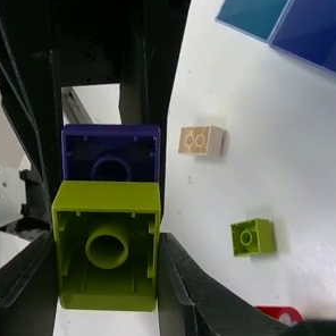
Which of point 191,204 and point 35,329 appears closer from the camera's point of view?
point 35,329

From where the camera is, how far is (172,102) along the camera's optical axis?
564mm

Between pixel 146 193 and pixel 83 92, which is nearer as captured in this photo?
pixel 146 193

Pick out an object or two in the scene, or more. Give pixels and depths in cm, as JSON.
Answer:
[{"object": "lime brick", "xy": [107, 261], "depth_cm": 13.3}]

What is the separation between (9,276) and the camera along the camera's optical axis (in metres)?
0.097

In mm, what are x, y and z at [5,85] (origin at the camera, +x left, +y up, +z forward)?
(70, 35, 185)

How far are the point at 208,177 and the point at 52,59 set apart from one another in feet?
1.183

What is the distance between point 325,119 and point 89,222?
313mm

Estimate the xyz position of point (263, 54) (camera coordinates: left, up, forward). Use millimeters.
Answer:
(-95, 113, 461)

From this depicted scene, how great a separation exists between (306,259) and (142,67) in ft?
0.948

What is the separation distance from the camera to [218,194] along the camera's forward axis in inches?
18.96

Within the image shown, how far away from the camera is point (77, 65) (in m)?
0.189

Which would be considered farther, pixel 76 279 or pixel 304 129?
pixel 304 129

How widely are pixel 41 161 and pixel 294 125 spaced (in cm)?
30.7

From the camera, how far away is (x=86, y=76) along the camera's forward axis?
0.195 meters

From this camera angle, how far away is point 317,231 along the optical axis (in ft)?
1.273

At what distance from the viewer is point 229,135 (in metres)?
0.480

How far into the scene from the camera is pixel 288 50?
0.372 metres
